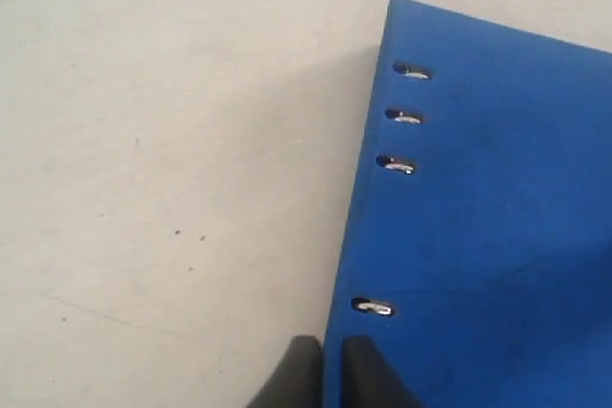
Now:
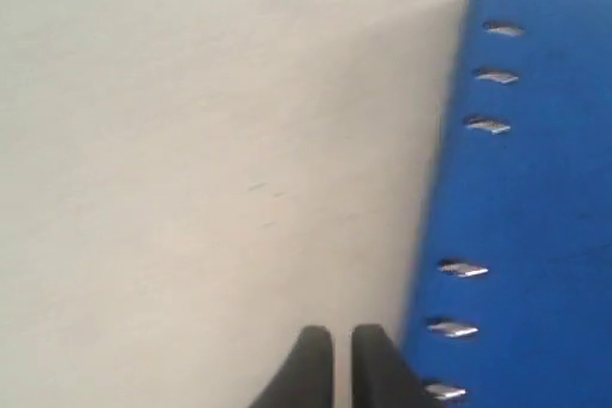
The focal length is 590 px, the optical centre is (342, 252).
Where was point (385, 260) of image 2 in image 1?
[304, 299]
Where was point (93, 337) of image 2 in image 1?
[8, 388]
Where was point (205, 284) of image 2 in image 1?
[124, 330]
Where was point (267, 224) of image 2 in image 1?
[188, 267]
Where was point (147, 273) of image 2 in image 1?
[65, 321]
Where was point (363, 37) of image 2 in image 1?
[283, 84]
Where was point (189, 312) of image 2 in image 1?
[107, 358]
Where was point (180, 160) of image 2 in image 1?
[101, 207]
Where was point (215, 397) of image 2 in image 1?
out of view
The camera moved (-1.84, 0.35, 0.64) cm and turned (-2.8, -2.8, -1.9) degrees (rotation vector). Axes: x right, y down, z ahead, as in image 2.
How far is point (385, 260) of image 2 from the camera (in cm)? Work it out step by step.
Match in image 1: (304, 299)
Lens distortion: small
Corrected for the turn = (304, 299) rotated by (2.8, 2.8, 1.9) degrees = (332, 269)
Parallax in x = 332 − 385 = -53 px
Pixels from centre = 332 − 342 = -10 px
Depth = (focal length × move right − pixels from centre × move ahead) / parallax = (590 × (-1.84) − (-10) × 0.64) / (-53) = (-1085.6 − (-6.4)) / (-53) = -1079.2 / (-53) = 20.4 cm
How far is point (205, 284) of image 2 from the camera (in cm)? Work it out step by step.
Match in image 1: (124, 330)
Lens distortion: small
Corrected for the turn = (124, 330) rotated by (2.8, 2.8, 1.9) degrees = (155, 293)
Parallax in x = 155 − 205 = -50 px
Pixels from centre = 155 − 342 = -187 px
Depth = (focal length × move right − pixels from centre × move ahead) / parallax = (590 × (-1.84) − (-187) × 0.64) / (-50) = (-1085.6 − (-119.68)) / (-50) = -965.92 / (-50) = 19.3 cm
